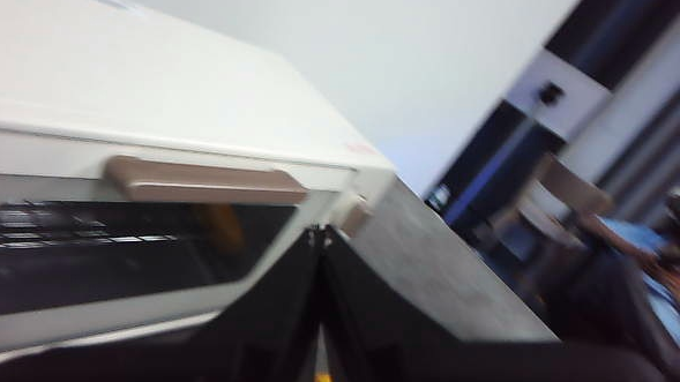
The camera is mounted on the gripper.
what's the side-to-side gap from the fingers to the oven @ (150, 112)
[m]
0.096m to the left or so.
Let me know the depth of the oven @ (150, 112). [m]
Looks like 0.295m.
